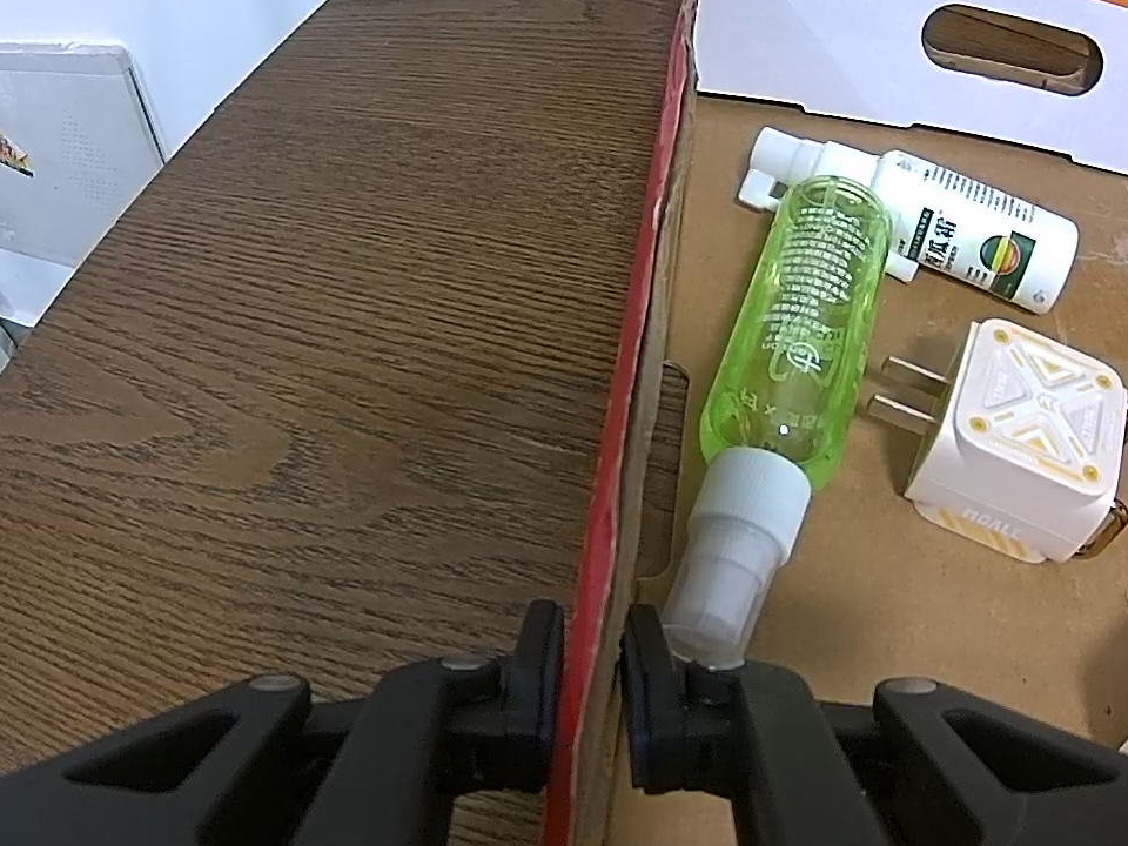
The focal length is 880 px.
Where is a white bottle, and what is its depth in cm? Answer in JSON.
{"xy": [953, 223], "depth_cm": 22.8}
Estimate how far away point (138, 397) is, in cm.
22.8
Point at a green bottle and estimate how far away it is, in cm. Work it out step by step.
Pixel: (784, 393)
Edges: (707, 398), (843, 443)
Size in pixels = √((843 - 707)² + (443 - 398)²) = 143 px
Real size ≈ 3.2 cm
Distance from the camera = focal length · real size / size in pixels = 880 · 3.2 / 143 = 19.7 cm
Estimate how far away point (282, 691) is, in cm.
8.7
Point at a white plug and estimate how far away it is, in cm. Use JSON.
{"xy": [1019, 462], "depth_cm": 17.1}
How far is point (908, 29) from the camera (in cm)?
26.5
